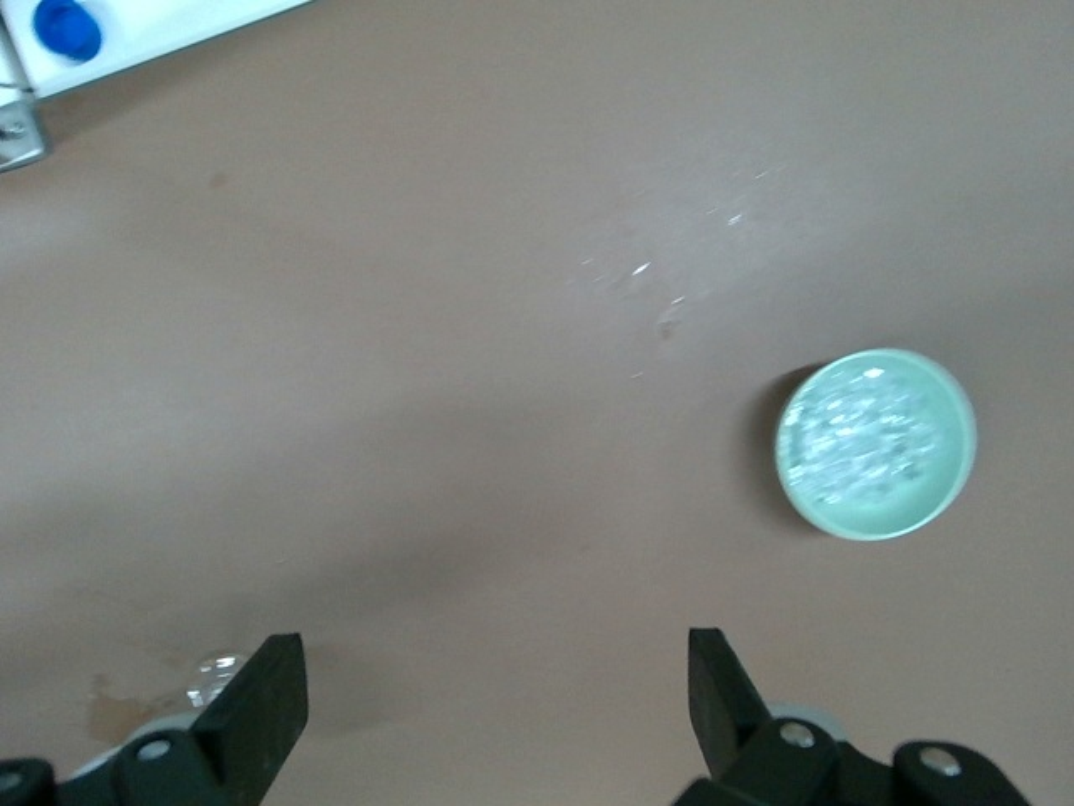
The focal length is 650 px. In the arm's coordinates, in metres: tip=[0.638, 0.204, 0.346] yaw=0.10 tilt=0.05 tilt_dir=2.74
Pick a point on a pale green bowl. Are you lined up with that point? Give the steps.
Pale green bowl: at (915, 502)
Where the gripper would land: (543, 442)
Error right in the image ≈ 0.271 m
Error up in the image ≈ -0.042 m
Image right, in the arm's axes = (cos(yaw), sin(yaw)) = (cos(0.10), sin(0.10)) = (0.995, 0.100)
Image up, in the arm's axes = (-sin(yaw), cos(yaw)) = (-0.100, 0.995)
Move = error right × image right + error up × image up = 0.271 × (0.995, 0.100) + (-0.042) × (-0.100, 0.995) = (0.274, -0.015) m
Target = tip + move = (0.638, 0.204) + (0.274, -0.015) = (0.912, 0.189) m
Distance to move = √(0.274² + (-0.015)²) = 0.274 m
Lined up (within 0.02 m)? 0.274 ≥ 0.02, so no
